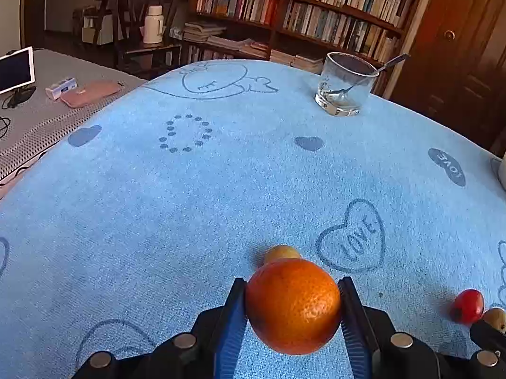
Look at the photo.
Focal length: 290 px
If the red fruit at (467, 307) were shoved sideways into the orange at (291, 296), which side of the red fruit at (467, 307) would take the hit, right or left, as the camera sees it?
Answer:
Left.
If this photo were mirrored left to right, would the red fruit at (467, 307) end up on the right half?
Answer:
No.
If the two objects were actually the same size, which would look smaller in the image, the red fruit at (467, 307) or the orange at (291, 296)?
Answer:
The red fruit.
Does the orange at (291, 296) fail to be farther from the lens than the red fruit at (467, 307)?
Answer:
Yes.
